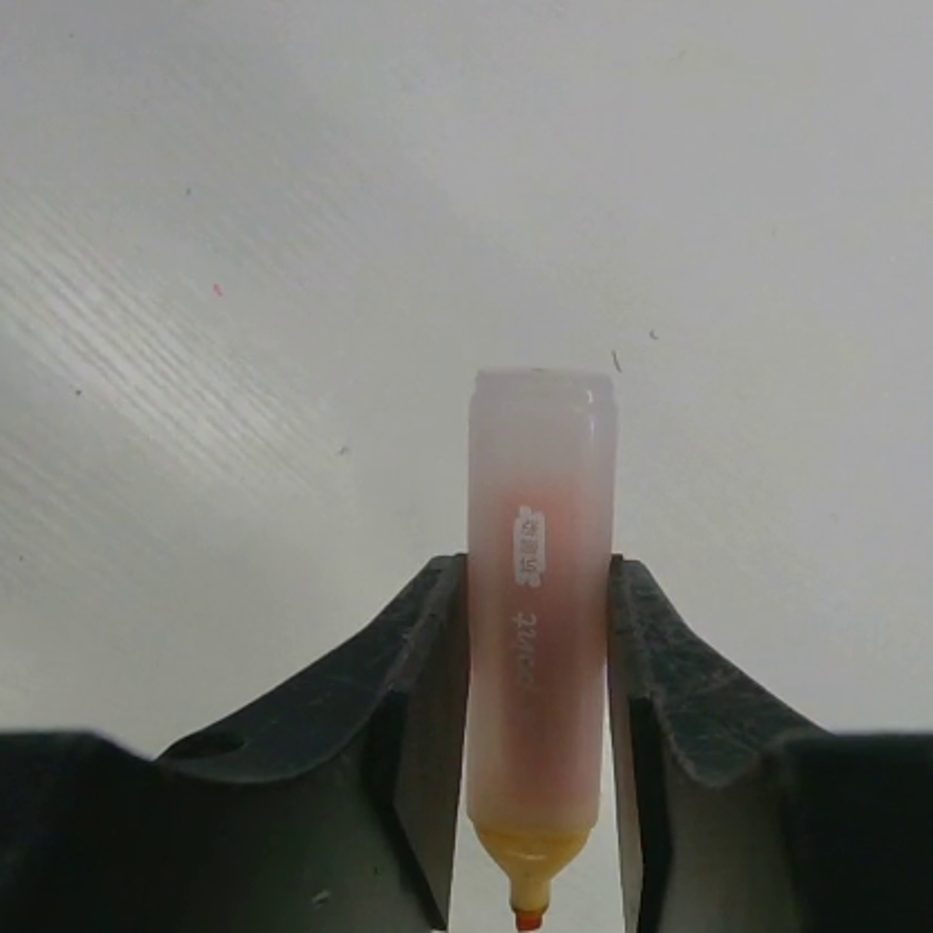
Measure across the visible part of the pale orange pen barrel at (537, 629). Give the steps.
Actual span: about 9.5 cm
Endpoints: (530, 927), (544, 369)
Span in the image = sqrt((544 - 530)^2 + (927 - 369)^2) = 558 px
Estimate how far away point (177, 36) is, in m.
0.264
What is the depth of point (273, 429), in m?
0.269
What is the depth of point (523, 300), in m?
0.298
